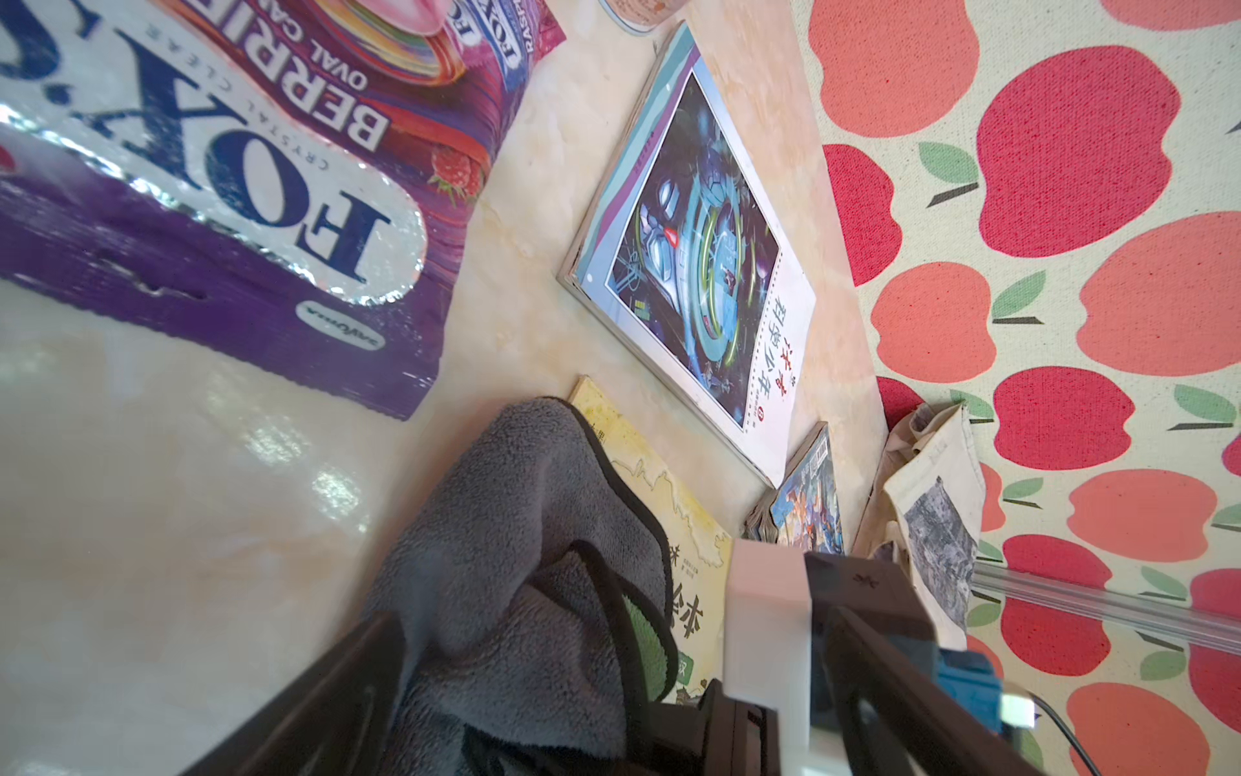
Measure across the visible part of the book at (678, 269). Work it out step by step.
Real size ≈ 26.6 cm
Endpoints: (619, 144), (779, 482)
Apparent size = √((779 - 619)² + (482 - 144)²) = 374 px
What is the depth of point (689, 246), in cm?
27.4
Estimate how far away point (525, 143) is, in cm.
19.1
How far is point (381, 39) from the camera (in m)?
0.12
